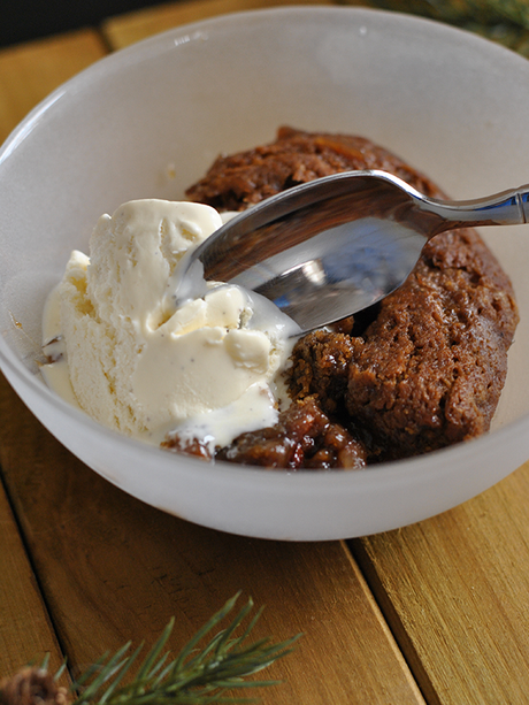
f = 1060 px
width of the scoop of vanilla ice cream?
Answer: 0.057 m wide.
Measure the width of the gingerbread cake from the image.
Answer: 0.088 m, roughly.
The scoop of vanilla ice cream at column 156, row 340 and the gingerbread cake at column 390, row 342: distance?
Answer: That's roughly 0.055 m.
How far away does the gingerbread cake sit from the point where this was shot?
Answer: Close to 0.252 m.
